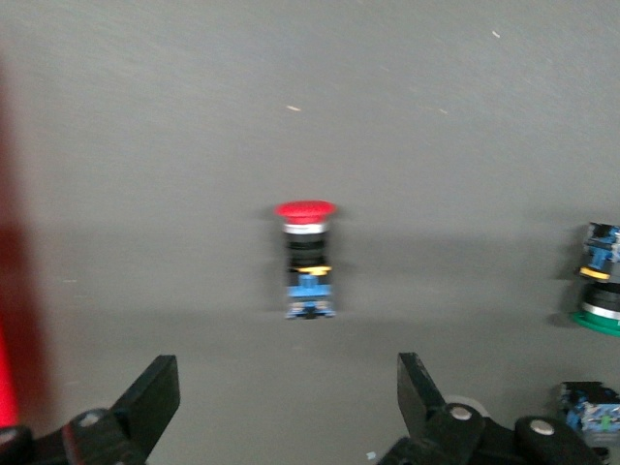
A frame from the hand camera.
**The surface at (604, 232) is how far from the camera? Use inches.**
10.6

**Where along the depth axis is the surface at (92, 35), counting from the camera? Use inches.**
9.6

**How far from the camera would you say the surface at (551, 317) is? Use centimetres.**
29.8

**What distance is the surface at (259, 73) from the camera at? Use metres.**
0.252

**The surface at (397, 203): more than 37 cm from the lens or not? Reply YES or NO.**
NO.

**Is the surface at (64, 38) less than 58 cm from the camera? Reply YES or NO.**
YES.

